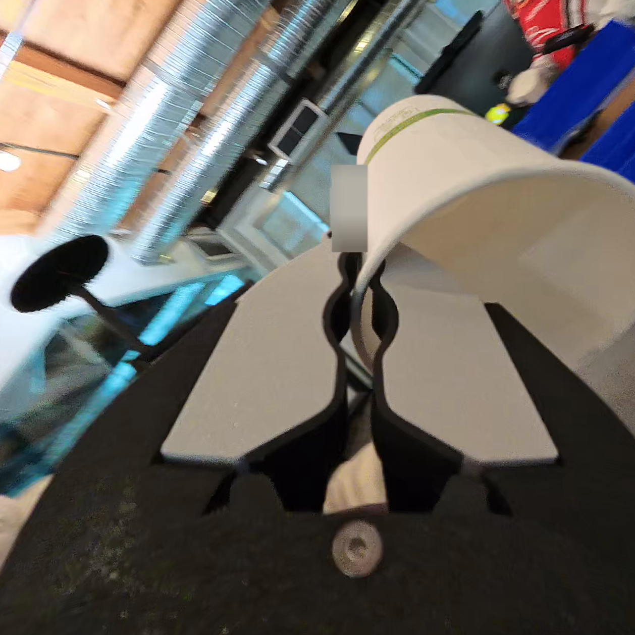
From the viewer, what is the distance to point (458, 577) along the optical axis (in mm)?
49

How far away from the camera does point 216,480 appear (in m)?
0.066

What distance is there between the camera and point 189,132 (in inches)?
143.60

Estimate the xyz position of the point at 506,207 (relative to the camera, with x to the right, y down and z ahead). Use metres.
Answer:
(0.069, -0.040, 0.136)

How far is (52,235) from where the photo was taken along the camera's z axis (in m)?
3.210

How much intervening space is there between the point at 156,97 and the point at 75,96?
51.5cm

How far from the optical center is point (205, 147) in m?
3.428

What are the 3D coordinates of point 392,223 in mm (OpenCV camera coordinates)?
(19, -23, 95)

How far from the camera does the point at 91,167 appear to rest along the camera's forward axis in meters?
2.941

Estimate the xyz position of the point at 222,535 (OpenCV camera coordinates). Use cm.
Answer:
(-1.1, 2.6, 5.6)

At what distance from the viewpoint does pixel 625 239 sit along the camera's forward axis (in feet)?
0.354

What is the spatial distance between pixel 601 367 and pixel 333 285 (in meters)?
0.342

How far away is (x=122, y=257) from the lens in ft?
12.751

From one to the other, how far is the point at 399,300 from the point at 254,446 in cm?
4.5

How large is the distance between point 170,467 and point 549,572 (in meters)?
0.053

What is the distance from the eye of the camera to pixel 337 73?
13.850ft

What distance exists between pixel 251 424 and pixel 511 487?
0.041 metres
